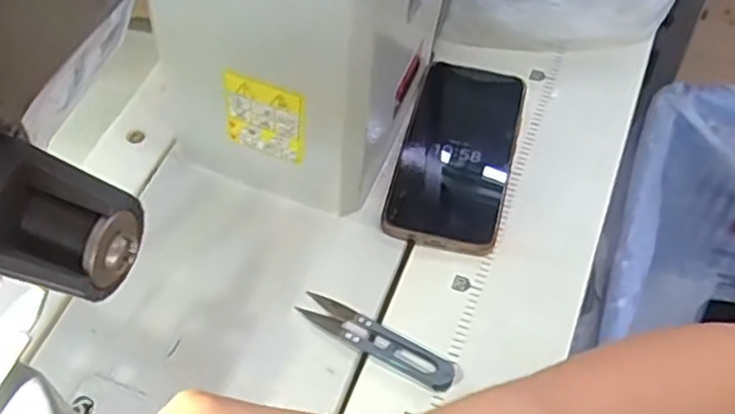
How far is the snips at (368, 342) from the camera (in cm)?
44.1
